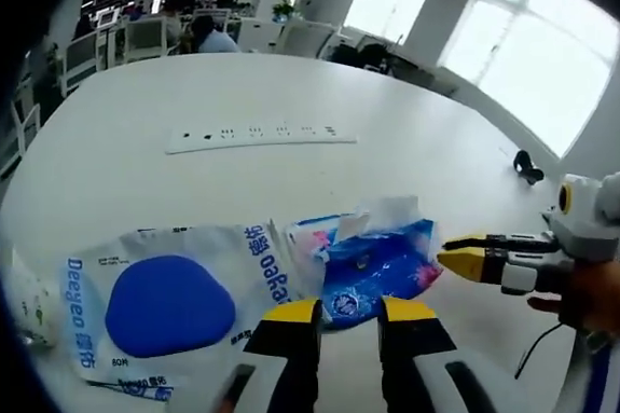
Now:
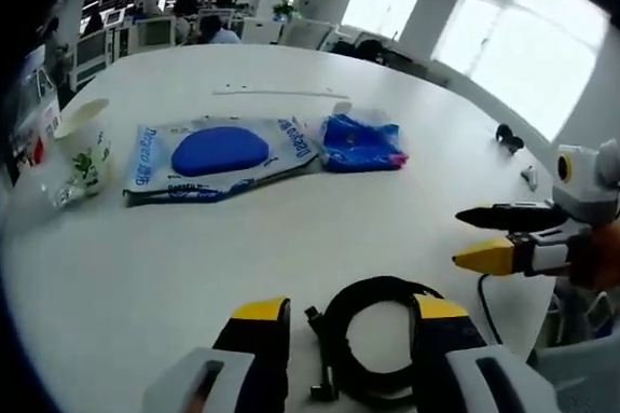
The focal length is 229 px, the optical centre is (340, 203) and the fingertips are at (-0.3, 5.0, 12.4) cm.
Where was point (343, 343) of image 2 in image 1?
out of view
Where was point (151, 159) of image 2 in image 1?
[86, 319]
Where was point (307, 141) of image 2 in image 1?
[293, 283]
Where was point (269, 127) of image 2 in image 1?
[232, 245]
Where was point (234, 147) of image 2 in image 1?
[183, 305]
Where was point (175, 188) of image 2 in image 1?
[126, 383]
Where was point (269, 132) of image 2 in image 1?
[232, 259]
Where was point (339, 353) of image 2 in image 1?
out of view
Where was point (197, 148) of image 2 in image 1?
[136, 307]
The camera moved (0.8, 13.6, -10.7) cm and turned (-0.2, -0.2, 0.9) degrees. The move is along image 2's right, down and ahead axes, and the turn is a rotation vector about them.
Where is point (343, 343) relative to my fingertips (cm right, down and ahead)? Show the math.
In image 1: out of view, so can't triangulate
Depth ≈ 13.1 cm
Right of the camera ≈ 0.2 cm
Down from the camera ≈ 9.2 cm
Offset = (right, down, depth) - fingertips = (0.2, 9.2, 13.1) - (-0.3, 5.0, 12.4) = (0.5, 4.2, 0.7) cm
Would the fingertips close on that exact spot? no
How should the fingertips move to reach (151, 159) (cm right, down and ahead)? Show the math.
In image 1: (86, 319)
Lens distortion: too large to triangulate
Depth ≈ 17.6 cm
Right of the camera ≈ -20.0 cm
Down from the camera ≈ -4.7 cm
Offset = (right, down, depth) - fingertips = (-20.0, -4.7, 17.6) - (-0.3, 5.0, 12.4) = (-19.7, -9.7, 5.2) cm
Would the fingertips close on that exact spot? no
